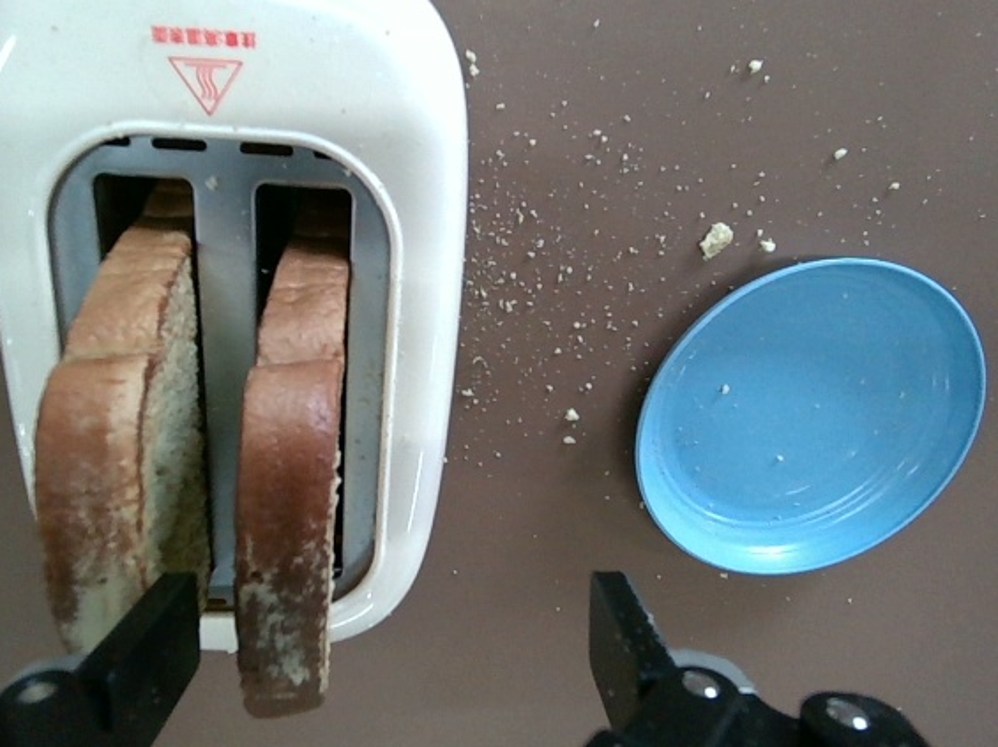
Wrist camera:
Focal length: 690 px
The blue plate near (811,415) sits 32 cm from the gripper's fingertips.
